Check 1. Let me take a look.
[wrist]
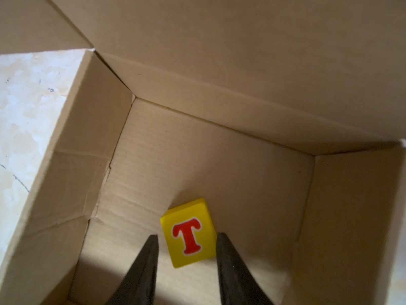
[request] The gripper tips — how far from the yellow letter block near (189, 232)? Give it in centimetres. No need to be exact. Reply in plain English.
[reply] 1 cm in a straight line.
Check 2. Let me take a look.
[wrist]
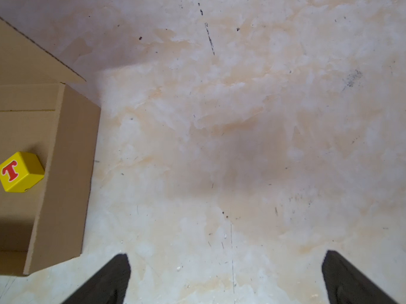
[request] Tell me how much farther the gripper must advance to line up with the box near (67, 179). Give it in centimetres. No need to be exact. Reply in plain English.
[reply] 10 cm more.
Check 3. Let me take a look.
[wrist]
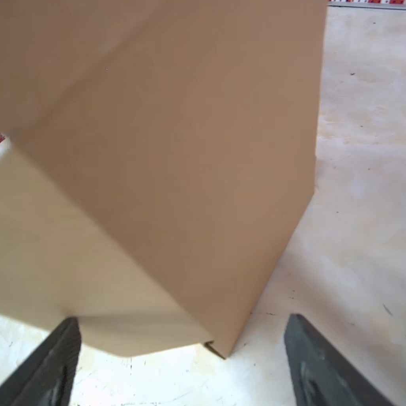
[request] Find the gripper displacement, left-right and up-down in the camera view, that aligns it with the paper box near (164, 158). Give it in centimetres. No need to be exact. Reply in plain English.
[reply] Go 0 cm to the left and 6 cm up.
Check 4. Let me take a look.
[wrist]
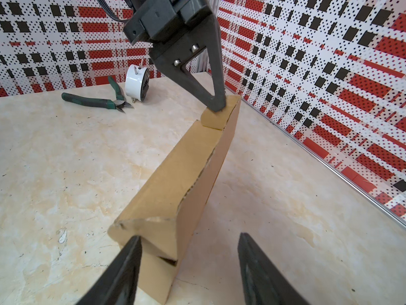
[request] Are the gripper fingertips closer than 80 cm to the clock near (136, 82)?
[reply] yes
